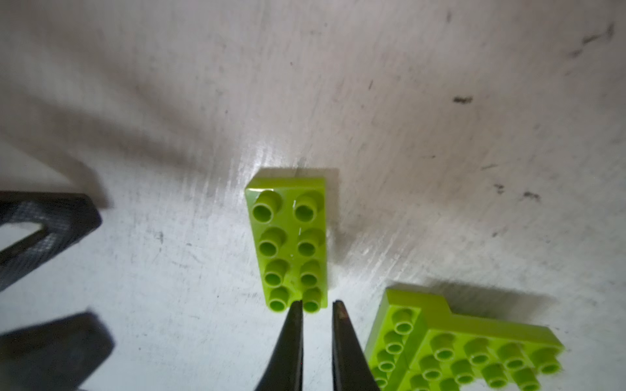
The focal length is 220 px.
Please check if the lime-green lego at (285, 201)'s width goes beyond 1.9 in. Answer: No.
